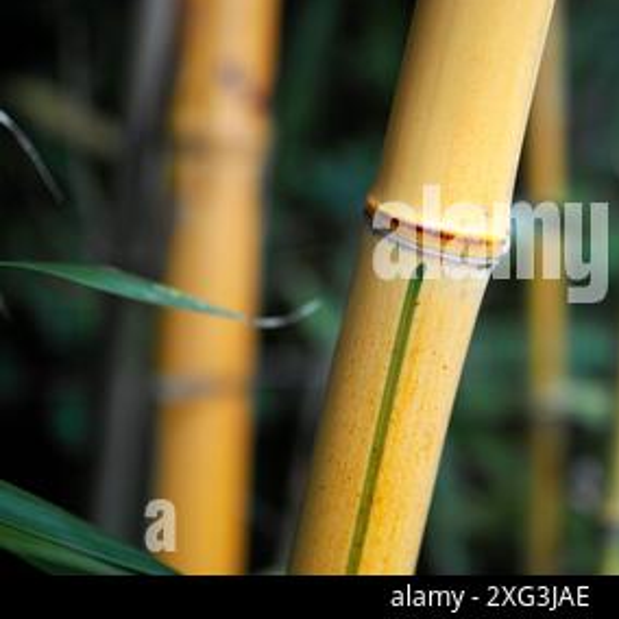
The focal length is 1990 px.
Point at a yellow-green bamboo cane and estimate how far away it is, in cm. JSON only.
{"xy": [545, 308], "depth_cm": 103.2}
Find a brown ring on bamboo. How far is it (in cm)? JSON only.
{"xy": [437, 238], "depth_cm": 58.0}
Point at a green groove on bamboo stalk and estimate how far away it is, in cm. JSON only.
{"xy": [384, 417], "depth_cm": 59.1}
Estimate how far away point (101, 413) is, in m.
0.851
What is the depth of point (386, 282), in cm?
58.4
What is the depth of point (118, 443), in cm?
85.1
